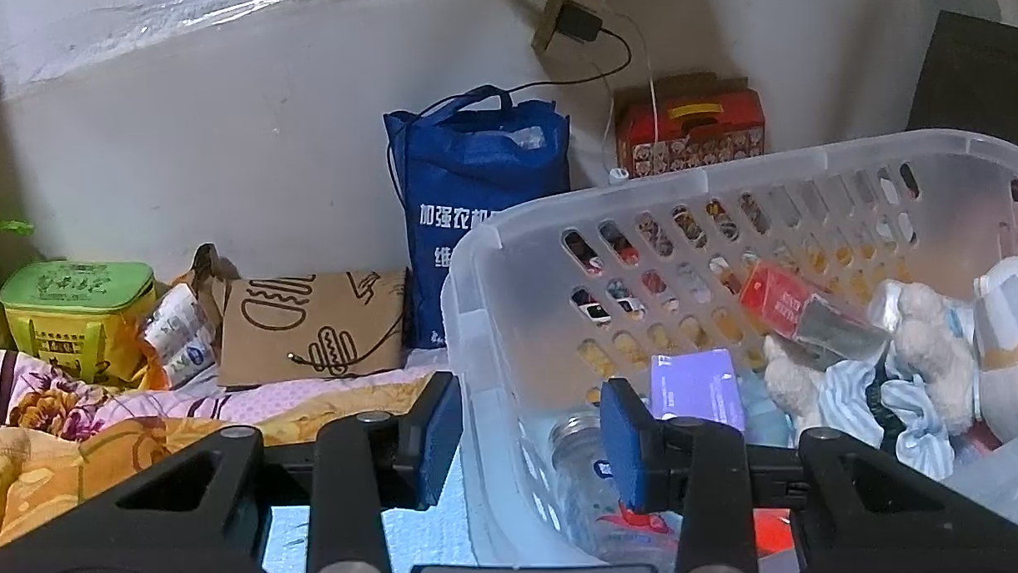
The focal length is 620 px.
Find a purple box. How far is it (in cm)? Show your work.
Position in the image: (698, 383)
Endpoints: (650, 390), (739, 390)
Size in the image = 739 - 650 = 89 px
Physical size ≈ 3.8 cm
Distance from the camera = focal length × physical size / size in the image = 620 × 3.8 / 89 = 26.5 cm
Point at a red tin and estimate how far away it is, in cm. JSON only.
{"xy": [689, 128], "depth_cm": 99.6}
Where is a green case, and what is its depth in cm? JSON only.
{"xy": [77, 313], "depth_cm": 75.7}
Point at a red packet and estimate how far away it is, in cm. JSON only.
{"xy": [781, 299], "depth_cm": 25.7}
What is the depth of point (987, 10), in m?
0.908
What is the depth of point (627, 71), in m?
0.974
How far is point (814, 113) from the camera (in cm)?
108.7
